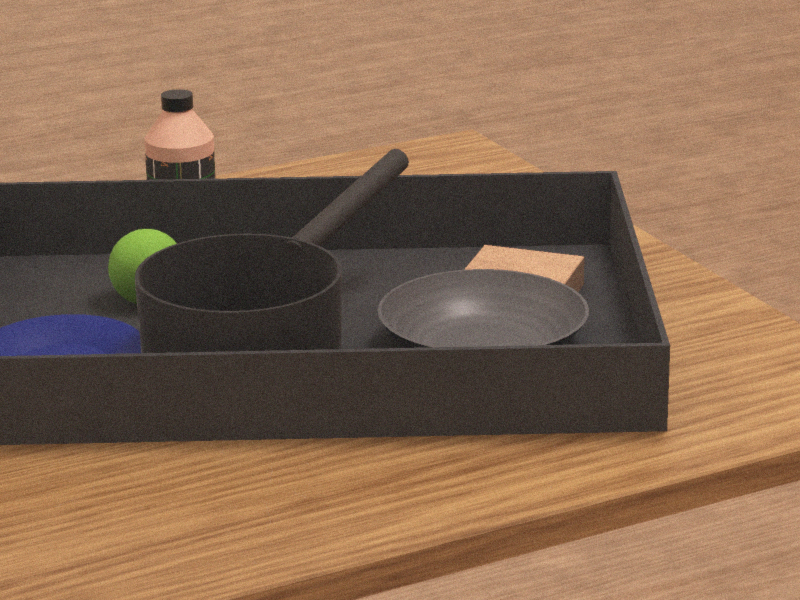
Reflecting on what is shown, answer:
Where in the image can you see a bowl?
(482,310)

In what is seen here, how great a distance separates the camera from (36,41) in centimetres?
575.9

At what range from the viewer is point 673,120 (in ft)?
16.946

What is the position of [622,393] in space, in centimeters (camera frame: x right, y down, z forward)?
(17.6, 7.4, 189.7)

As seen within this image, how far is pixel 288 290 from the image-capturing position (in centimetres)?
205.6

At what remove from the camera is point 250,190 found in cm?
224.3

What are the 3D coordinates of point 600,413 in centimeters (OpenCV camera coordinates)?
(15.9, 9.0, 190.3)

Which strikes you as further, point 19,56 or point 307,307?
point 19,56

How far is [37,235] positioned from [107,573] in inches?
24.25

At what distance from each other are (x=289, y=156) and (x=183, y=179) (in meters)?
2.747

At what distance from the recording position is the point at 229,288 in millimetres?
2063

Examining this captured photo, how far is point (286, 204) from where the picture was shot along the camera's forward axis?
224.9 cm

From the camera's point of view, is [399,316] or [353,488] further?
[399,316]

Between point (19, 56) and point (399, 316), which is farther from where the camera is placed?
point (19, 56)

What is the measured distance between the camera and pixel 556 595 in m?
3.312

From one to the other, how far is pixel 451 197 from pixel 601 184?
14.1 centimetres

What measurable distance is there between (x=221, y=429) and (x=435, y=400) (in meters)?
0.171

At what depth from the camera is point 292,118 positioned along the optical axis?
520.8 cm
